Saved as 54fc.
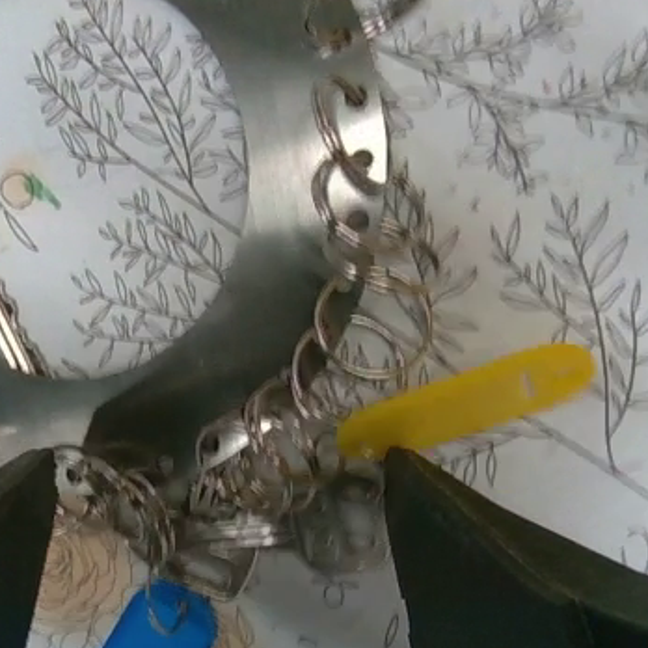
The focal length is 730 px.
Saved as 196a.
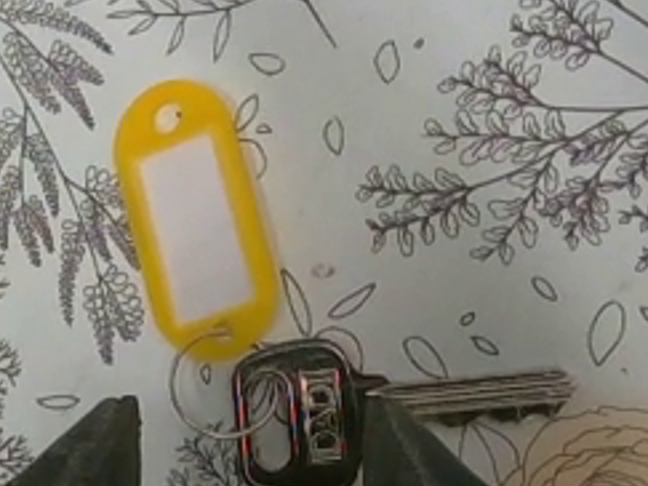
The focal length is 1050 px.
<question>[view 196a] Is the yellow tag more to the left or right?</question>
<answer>left</answer>
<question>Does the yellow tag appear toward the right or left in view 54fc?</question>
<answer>right</answer>
